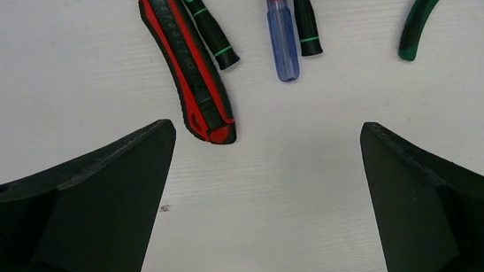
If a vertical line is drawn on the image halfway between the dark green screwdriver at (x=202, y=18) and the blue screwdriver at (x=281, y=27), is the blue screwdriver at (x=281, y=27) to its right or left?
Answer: Right
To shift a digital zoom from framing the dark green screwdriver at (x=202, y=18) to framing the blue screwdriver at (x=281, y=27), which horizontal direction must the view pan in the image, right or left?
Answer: Right
